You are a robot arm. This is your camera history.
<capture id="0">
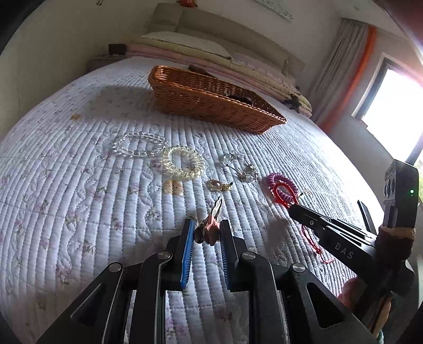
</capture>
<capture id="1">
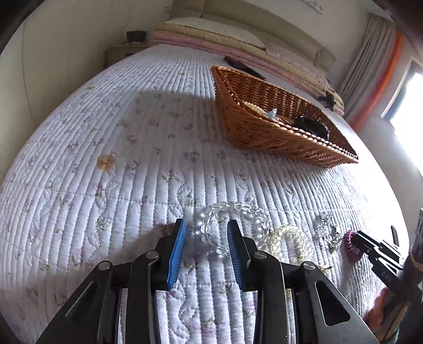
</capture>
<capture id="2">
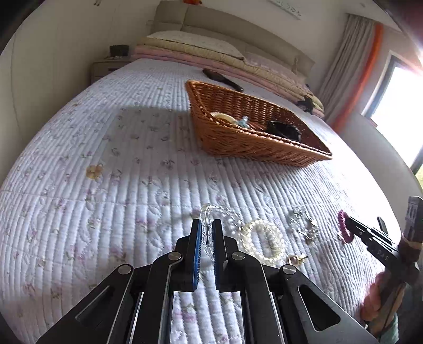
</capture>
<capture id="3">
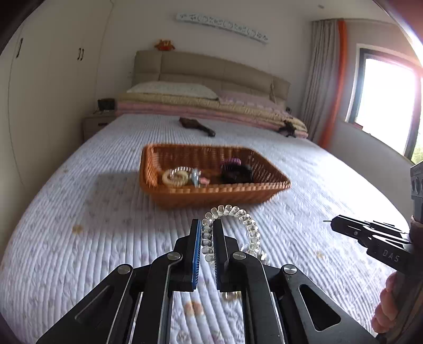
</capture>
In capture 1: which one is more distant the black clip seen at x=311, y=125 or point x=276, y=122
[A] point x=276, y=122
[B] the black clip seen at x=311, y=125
B

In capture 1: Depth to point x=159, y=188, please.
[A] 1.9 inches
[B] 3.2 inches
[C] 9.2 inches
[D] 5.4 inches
D

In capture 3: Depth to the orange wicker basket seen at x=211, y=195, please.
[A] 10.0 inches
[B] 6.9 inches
A

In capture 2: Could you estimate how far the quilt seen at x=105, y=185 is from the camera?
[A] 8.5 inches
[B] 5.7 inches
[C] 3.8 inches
B

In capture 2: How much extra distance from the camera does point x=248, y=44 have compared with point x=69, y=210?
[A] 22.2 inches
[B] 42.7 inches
B

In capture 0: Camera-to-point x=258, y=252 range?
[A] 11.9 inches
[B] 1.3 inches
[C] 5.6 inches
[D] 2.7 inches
C

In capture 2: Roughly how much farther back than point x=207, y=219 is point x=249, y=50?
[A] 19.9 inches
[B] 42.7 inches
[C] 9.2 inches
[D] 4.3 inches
B

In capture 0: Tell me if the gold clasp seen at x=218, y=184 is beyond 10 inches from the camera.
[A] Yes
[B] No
B

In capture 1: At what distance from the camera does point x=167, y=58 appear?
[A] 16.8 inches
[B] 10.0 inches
A

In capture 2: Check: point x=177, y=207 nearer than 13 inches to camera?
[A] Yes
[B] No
A

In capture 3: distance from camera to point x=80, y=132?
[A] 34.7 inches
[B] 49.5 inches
B

